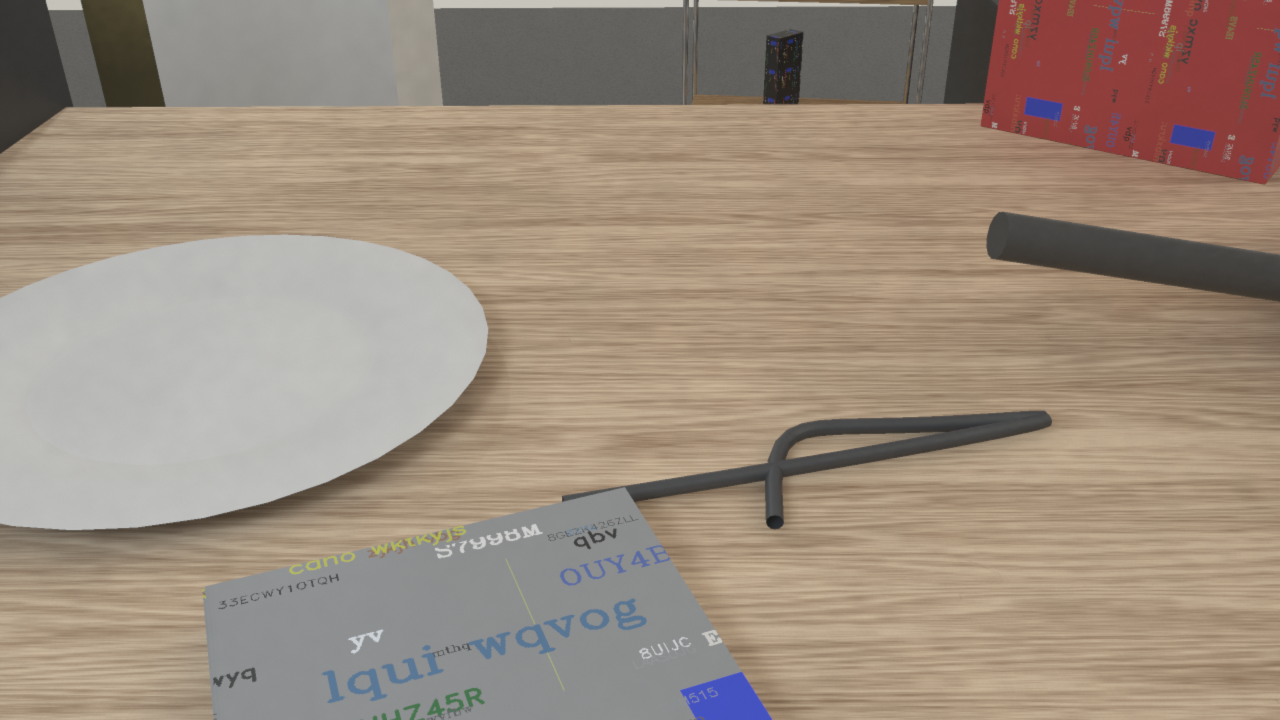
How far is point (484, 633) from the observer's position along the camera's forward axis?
0.364m

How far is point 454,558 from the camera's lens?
1.299 ft

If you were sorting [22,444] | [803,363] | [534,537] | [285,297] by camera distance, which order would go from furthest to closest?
[285,297], [803,363], [22,444], [534,537]

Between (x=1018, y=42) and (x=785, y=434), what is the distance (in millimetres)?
460

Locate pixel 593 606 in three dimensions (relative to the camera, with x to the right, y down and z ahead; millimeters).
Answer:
(-15, 81, 375)

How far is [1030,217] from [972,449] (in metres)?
0.112

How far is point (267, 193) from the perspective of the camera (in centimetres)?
73.9

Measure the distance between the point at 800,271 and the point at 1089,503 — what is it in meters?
0.230

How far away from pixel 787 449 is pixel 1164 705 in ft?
0.562

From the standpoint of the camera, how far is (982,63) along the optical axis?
255.3 centimetres

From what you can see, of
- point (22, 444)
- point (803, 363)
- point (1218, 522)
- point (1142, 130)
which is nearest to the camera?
point (1218, 522)

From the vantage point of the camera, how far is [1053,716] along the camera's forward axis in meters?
0.357

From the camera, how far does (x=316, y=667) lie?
352mm

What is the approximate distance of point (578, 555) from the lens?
397 mm

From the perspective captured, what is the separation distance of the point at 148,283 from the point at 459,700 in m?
0.362

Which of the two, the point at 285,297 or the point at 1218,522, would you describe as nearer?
the point at 1218,522

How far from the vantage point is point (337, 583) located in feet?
1.264

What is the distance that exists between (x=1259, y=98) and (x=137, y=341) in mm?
679

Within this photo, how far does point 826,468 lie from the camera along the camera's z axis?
46.8cm

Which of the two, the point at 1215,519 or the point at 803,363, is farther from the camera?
the point at 803,363

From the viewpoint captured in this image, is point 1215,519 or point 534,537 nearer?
point 534,537

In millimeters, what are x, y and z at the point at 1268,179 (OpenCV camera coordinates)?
(411, -118, 746)

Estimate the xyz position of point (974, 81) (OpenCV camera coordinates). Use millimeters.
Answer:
(767, -638, 2615)
